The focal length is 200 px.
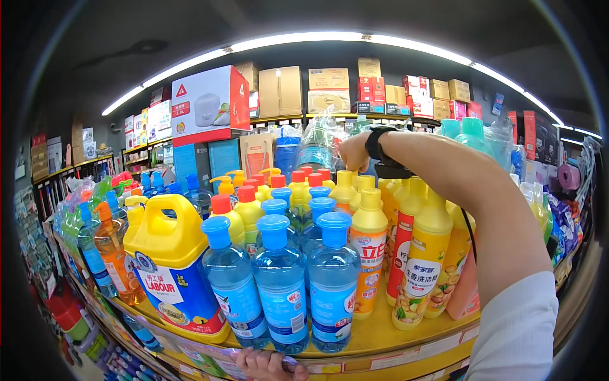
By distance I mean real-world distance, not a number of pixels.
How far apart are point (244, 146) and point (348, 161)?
1.481 feet

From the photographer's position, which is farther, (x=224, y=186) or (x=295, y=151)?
(x=295, y=151)

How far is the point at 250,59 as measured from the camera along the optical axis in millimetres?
1676

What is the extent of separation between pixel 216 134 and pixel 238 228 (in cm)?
47.3

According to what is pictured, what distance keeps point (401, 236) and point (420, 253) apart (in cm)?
6.8

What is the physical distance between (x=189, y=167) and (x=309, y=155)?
0.42m

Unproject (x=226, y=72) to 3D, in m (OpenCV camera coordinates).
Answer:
(-0.295, -0.438, 0.536)

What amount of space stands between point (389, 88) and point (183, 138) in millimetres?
2444

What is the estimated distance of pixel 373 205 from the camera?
0.25 m

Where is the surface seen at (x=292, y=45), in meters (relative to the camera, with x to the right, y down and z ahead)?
(-0.188, -1.548, 1.540)

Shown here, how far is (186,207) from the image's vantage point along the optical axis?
212 mm

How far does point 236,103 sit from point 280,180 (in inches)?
18.40

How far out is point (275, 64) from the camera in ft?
5.82

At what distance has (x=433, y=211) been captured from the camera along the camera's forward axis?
0.708 feet

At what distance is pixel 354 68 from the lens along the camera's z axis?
1.94 metres

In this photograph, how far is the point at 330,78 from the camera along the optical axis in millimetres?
1924

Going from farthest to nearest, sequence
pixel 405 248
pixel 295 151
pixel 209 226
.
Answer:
1. pixel 295 151
2. pixel 405 248
3. pixel 209 226

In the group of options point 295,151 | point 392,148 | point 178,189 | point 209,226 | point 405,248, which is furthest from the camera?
point 295,151

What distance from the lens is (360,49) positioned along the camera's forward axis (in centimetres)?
168.1

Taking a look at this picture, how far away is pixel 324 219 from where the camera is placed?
20.1cm

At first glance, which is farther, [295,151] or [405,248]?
[295,151]

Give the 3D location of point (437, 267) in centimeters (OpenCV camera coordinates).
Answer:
(17.3, 9.6, 21.2)

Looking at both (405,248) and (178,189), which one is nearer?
(405,248)
